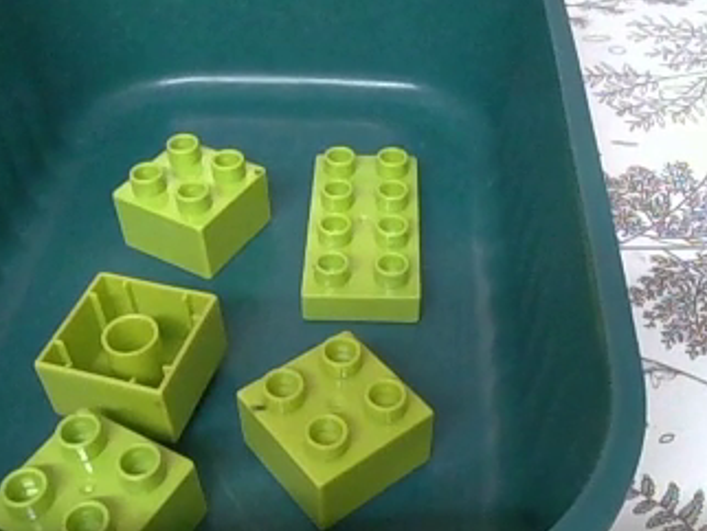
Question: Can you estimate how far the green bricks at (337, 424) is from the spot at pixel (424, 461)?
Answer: 0.03 m

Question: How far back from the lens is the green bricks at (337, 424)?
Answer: 0.18 m

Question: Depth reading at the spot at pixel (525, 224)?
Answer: 0.22 m

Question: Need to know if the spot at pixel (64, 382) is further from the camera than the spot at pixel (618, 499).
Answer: yes

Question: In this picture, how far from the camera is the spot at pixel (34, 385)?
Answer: 0.22 m

